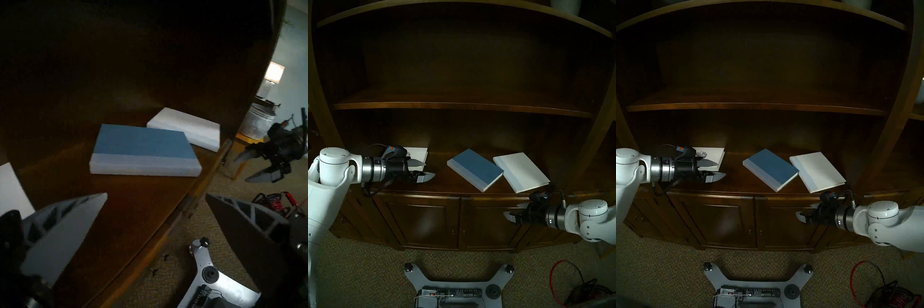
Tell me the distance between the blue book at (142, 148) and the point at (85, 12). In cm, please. 30
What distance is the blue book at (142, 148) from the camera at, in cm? 36
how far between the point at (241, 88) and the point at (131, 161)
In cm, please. 47
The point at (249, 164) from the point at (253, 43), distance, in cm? 175
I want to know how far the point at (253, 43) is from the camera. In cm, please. 41
